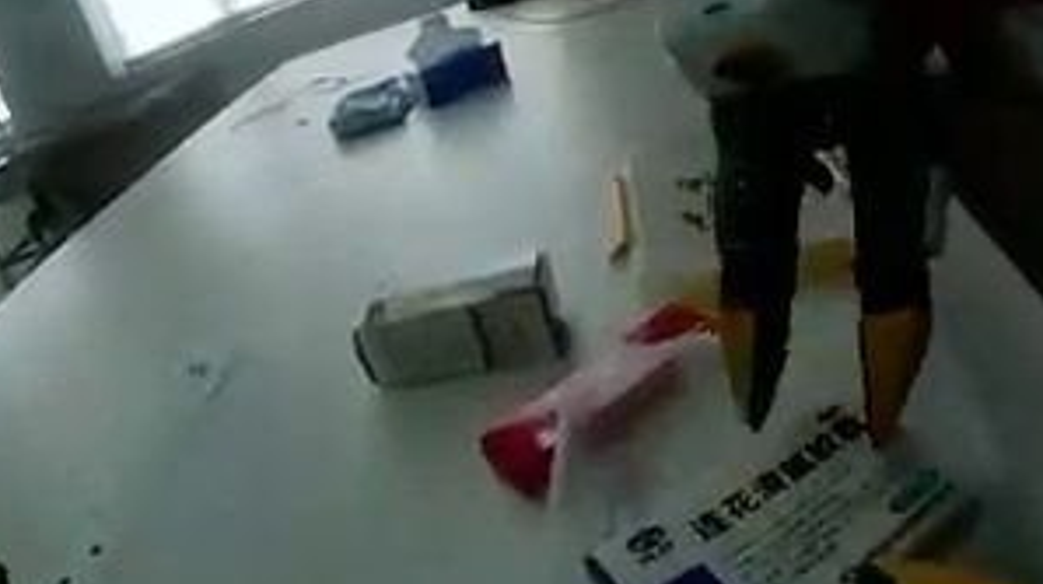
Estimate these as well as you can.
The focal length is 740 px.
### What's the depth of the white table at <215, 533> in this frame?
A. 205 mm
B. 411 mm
B

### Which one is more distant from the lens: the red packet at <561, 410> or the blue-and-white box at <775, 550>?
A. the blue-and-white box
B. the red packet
B

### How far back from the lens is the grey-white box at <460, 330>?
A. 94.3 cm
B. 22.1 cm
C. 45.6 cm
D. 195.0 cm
C

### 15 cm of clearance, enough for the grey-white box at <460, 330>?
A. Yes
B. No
A

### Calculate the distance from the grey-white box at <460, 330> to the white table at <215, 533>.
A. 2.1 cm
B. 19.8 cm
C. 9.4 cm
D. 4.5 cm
B

